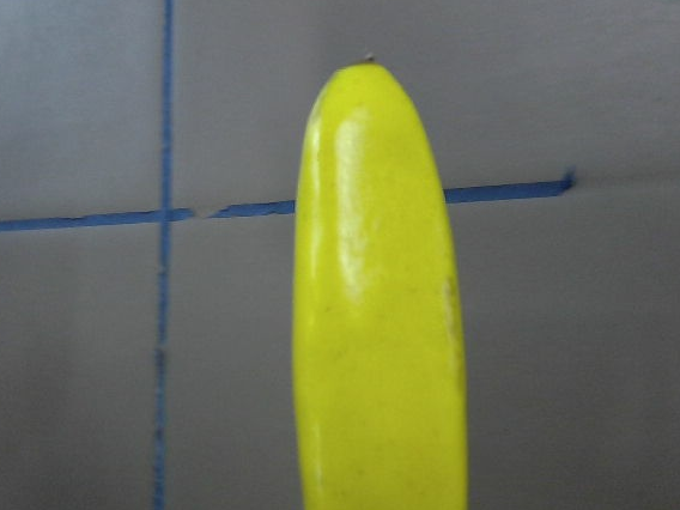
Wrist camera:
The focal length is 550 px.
Query: What distance is the surface at (280,347) from the camera at, in cm? Number only.
Result: 41.2
Query: What distance is the surface at (609,46) from the camera at, in cm? Number only.
Result: 35.6
Query: What distance is the surface at (505,474) from the camera at, in cm? Number only.
Result: 35.1
Query: What distance is the surface at (433,484) from the camera at, in cm? Number only.
Result: 11.3
Query: What distance is the surface at (155,59) from the camera at, in cm? Number only.
Result: 48.2
